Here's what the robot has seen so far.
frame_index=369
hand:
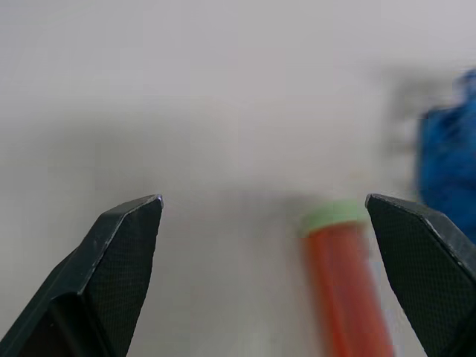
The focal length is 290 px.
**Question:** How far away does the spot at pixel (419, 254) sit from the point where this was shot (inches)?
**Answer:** 2.8

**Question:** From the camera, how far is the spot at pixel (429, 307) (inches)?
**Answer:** 2.7

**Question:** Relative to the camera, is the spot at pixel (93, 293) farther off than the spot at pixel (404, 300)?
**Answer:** No.

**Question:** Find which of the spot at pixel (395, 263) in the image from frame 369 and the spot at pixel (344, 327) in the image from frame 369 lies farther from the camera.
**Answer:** spot at pixel (344, 327) in the image from frame 369

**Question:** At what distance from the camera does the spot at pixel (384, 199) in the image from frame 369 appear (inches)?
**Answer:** 3.6

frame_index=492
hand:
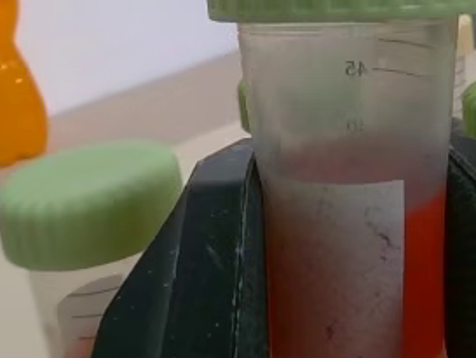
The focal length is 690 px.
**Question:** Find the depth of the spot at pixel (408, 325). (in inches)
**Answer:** 3.3

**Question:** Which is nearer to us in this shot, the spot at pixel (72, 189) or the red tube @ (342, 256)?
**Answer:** red tube @ (342, 256)

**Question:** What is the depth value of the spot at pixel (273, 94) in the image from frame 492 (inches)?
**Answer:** 3.1

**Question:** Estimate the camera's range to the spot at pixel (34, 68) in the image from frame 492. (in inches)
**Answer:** 25.1

